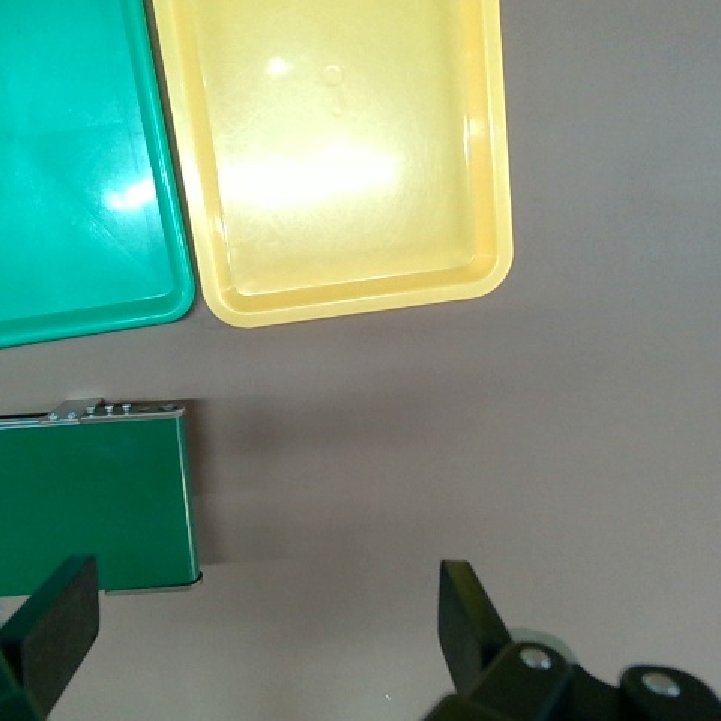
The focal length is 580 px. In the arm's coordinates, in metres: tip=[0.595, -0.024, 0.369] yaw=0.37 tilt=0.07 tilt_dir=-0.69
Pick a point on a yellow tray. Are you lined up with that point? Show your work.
Yellow tray: at (340, 126)
Spot straight below the gripper: (281, 357)
Error right in the image ≈ 0.054 m
Error up in the image ≈ 0.198 m
Image right, in the arm's axes = (cos(yaw), sin(yaw)) = (cos(0.37), sin(0.37)) = (0.932, 0.362)
Image up, in the arm's axes = (-sin(yaw), cos(yaw)) = (-0.362, 0.932)
Move = error right × image right + error up × image up = 0.054 × (0.932, 0.362) + 0.198 × (-0.362, 0.932) = (-0.021, 0.204) m
Target = tip + move = (0.595, -0.024) + (-0.021, 0.204) = (0.574, 0.180) m
Length of the move = √((-0.021)² + 0.204²) = 0.205 m
Lined up (within 0.02 m)? 0.205 ≥ 0.02, so no
